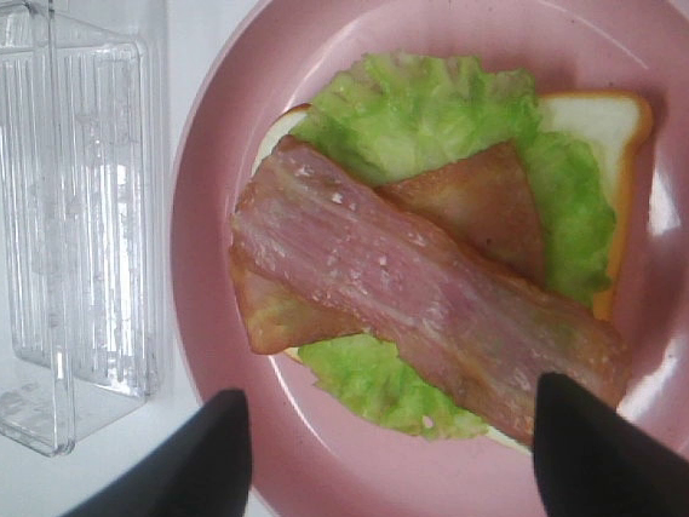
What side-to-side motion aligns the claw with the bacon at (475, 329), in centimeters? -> Right by 2.8 cm.
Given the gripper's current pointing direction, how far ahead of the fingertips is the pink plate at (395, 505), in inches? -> Roughly 3.1 in.
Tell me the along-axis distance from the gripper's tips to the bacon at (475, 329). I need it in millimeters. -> Roughly 51 mm.
